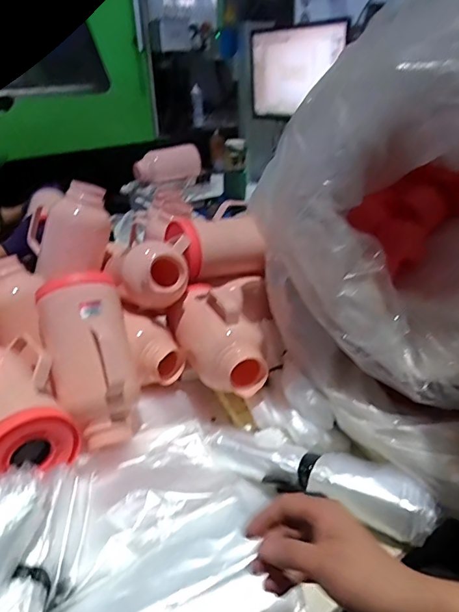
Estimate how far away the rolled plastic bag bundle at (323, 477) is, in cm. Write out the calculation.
Edges: (218, 430), (437, 525)
Real span ≈ 34.5 cm
Apparent span = √((437 - 218)² + (525 - 430)²) = 239 px
Focal length ≈ 450 px
Depth = focal length × real span / apparent span = 450 × 34.5 / 239 = 65.0 cm
